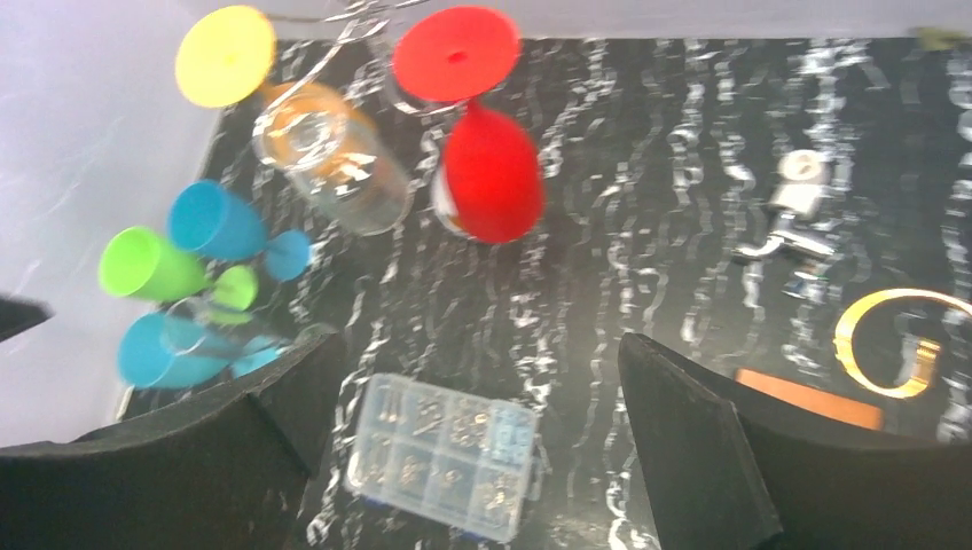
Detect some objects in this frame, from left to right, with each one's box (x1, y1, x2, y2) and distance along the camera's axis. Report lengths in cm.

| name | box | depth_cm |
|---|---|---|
| clear plastic organizer box | [344, 375, 536, 542] | 53.8 |
| yellow ring | [833, 288, 972, 399] | 46.7 |

